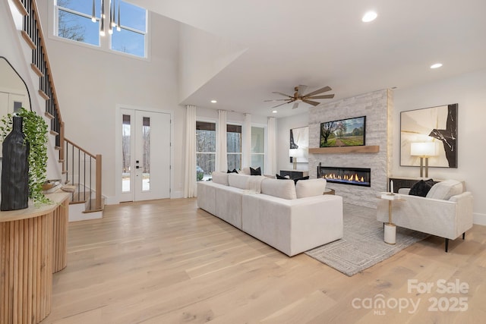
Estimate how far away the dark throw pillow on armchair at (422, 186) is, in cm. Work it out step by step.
Opposite edges: (408, 194), (436, 182)
Physical size: about 43.1 cm
Apparent size = sqrt((436 - 408)^2 + (194 - 182)^2) = 30 px
Focal length: about 210 px
Distance from the camera = focal length * physical size / apparent size = 210 * 43.1 / 30 = 301.7 cm
